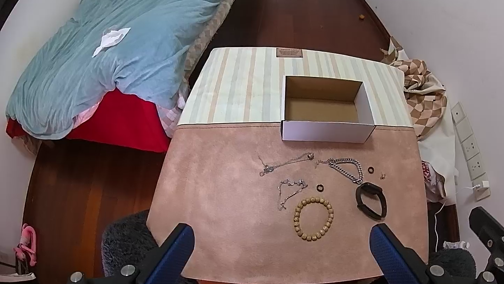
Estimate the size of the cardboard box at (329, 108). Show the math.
Real span ≈ 19.8 cm
Endpoints: (281, 107), (371, 110)
Span in pixels = √((371 - 281)² + (110 - 107)²) = 90 px
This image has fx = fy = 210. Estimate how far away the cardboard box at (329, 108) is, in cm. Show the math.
Depth = focal length · real span / span in pixels = 210 · 19.8 / 90 = 46.2 cm
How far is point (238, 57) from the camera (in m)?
0.557
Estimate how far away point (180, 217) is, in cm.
36.8
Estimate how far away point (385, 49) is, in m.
1.317
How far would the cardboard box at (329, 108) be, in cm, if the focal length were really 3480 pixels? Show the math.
Depth = focal length · real span / span in pixels = 3480 · 19.8 / 90 = 765.6 cm
